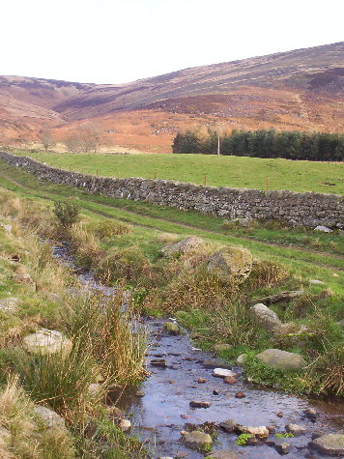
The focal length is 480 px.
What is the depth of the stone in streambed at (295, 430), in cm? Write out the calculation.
Endpoints: (284, 427), (306, 432)
True size ~ 33.4 cm
Size in pixels = sqrt((306 - 284)**2 + (432 - 427)**2) = 23 px
Depth = focal length * true size / size in pixels = 480 * 33.4 / 23 = 697.0 cm
